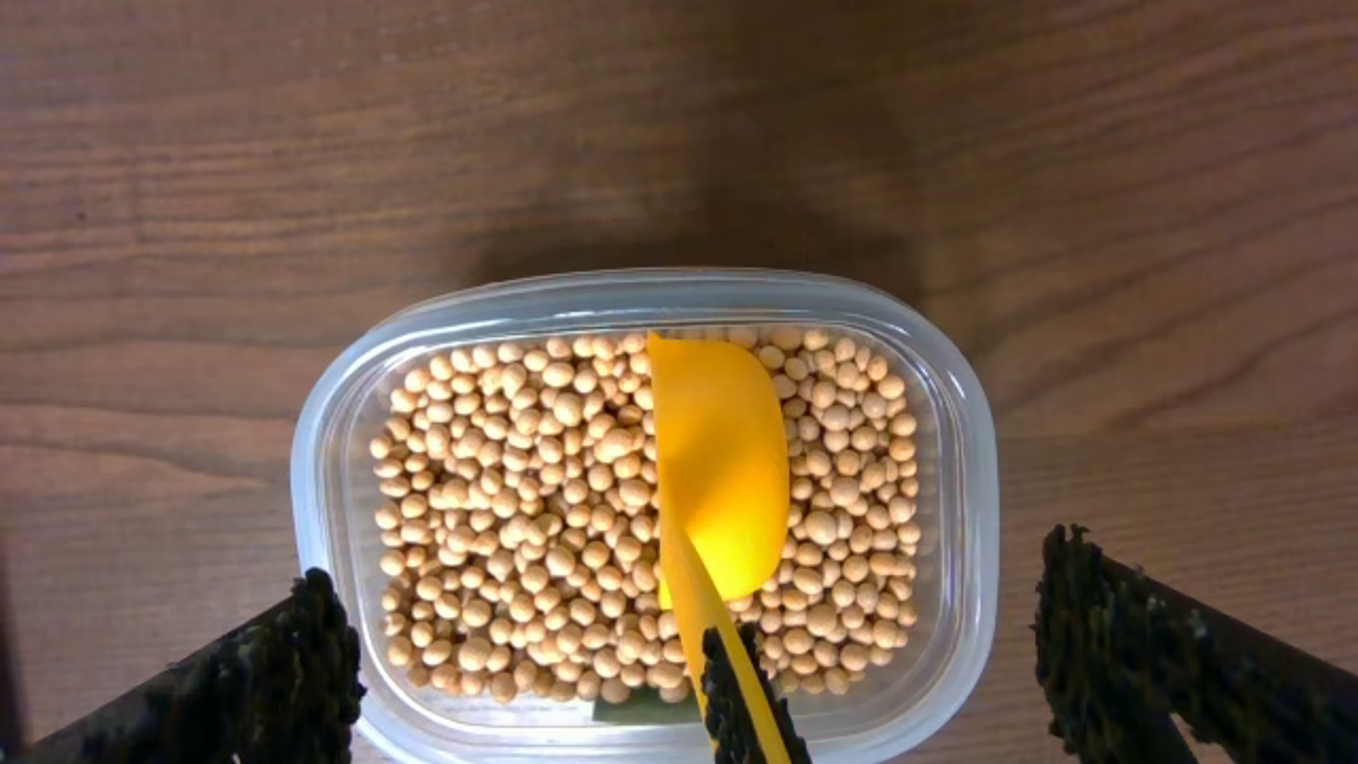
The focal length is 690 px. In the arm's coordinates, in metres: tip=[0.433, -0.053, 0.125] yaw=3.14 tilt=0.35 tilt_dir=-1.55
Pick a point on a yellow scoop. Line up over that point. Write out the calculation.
Yellow scoop: at (718, 414)
Spot straight below the gripper: (674, 529)
Error right in the picture ~ 0.009 m
Error up in the picture ~ 0.023 m
Picture right, in the arm's axes = (cos(yaw), sin(yaw)) = (cos(3.14), sin(3.14)) = (-1.000, 0.002)
Picture up, in the arm's axes = (-sin(yaw), cos(yaw)) = (-0.002, -1.000)
Move = error right * picture right + error up * picture up = 0.009 * (-1.000, 0.002) + 0.023 * (-0.002, -1.000) = (-0.009, -0.023) m
New position = tip + move = (0.433, -0.053) + (-0.009, -0.023) = (0.424, -0.076) m
Distance to move = sqrt((-0.009)**2 + (-0.023)**2) = 0.025 m
Already lined up (within 0.02 m)? 0.025 >= 0.02, so no
